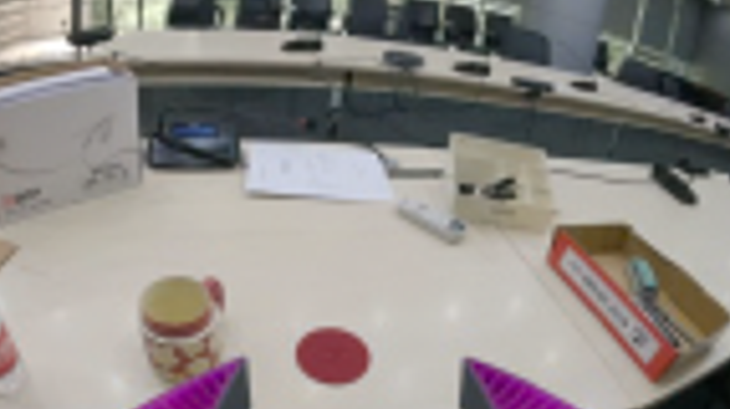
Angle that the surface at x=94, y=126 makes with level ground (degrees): 90
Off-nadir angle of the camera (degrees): 61
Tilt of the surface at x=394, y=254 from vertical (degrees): 90
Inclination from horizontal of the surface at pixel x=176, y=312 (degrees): 3
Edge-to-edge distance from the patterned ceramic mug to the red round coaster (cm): 10
